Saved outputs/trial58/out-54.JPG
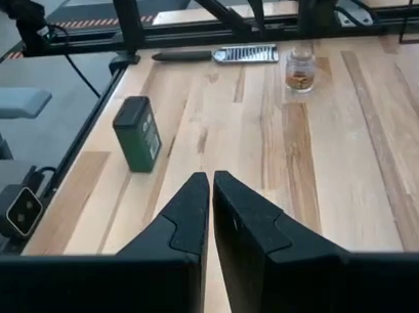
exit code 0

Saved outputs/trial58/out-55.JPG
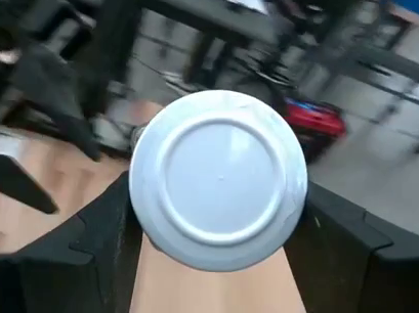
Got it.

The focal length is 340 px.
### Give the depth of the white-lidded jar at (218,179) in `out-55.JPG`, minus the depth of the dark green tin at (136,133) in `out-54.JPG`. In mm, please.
-305 millimeters

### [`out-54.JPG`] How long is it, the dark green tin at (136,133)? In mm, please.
Roughly 97 millimeters

